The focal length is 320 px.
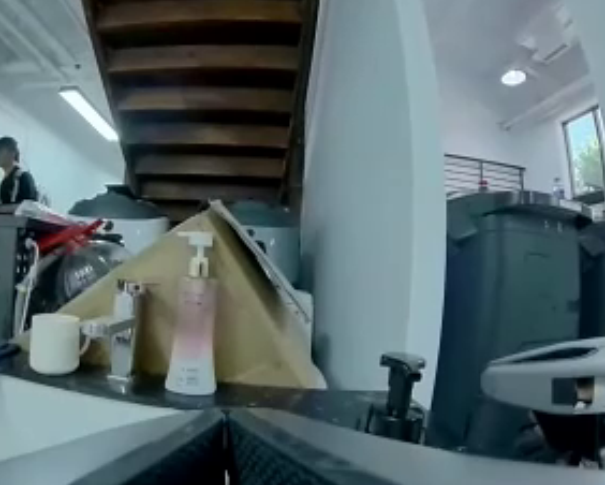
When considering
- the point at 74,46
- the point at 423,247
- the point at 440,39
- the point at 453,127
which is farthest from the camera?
the point at 453,127

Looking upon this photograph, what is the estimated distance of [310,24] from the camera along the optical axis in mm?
1584

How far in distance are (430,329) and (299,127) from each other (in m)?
1.627

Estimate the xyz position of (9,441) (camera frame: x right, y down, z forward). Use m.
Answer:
(-0.434, 0.314, 0.318)

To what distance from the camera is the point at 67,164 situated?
3008 mm

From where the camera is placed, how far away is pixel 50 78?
80.40 inches

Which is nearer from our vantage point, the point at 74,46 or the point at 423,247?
the point at 423,247

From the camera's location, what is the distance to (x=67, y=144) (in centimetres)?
297.4

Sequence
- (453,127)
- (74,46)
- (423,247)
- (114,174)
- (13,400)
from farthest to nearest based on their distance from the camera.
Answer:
(453,127), (114,174), (74,46), (423,247), (13,400)

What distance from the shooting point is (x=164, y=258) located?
1.629 ft

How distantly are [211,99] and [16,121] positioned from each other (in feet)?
6.533

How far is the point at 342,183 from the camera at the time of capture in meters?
1.536

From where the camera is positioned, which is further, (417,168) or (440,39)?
(440,39)

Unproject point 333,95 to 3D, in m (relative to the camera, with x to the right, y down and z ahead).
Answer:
(0.190, -0.799, 1.729)

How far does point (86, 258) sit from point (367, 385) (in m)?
0.932

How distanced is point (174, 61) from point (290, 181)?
118.5 centimetres

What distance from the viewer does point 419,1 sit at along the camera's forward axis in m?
0.910

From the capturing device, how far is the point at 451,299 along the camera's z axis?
1.004 meters

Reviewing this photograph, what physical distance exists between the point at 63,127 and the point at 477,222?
151.32 inches

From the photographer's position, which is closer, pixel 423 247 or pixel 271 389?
pixel 271 389

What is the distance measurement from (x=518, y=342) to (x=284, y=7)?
1.815 meters

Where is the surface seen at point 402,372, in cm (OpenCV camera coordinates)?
(8.0, 9.9, 24.5)

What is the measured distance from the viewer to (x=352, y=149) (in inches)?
54.41
